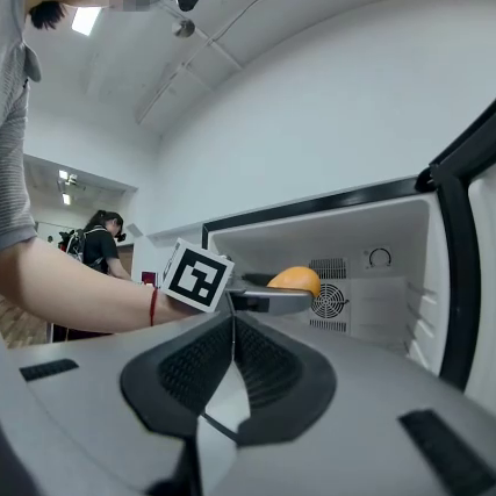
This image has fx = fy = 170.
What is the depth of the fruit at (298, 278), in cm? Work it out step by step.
Real size ≈ 6.3 cm
Edges: (278, 274), (320, 284)
Apparent size = √((320 − 278)² + (284 − 274)²) = 43 px
Distance = focal length × real size / apparent size = 170 × 6.3 / 43 = 24.9 cm
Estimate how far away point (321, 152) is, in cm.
83.9
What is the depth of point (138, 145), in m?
2.256
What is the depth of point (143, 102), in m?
2.042
